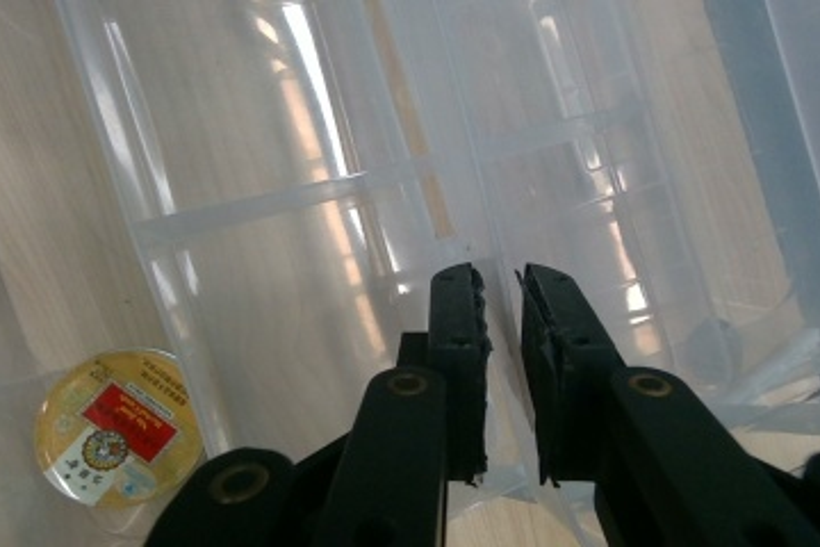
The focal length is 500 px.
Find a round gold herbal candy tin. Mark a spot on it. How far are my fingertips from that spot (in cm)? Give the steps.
Where the fingertips would meet: pixel (493, 302), depth ≈ 11.2 cm
Round gold herbal candy tin: pixel (119, 436), depth ≈ 21.9 cm
Ahead = object depth − fingertip depth = 21.9 − 11.2 = 10.7 cm
Right of the fingertips ≈ -15.8 cm
Down from the fingertips ≈ 6.6 cm
Distance = √(ahead² + right² + down²) = √(10.7² + (-15.8)² + 6.6²) = 20.2 cm
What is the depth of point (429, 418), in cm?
6.4
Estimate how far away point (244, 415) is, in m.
0.259
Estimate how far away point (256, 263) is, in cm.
26.5
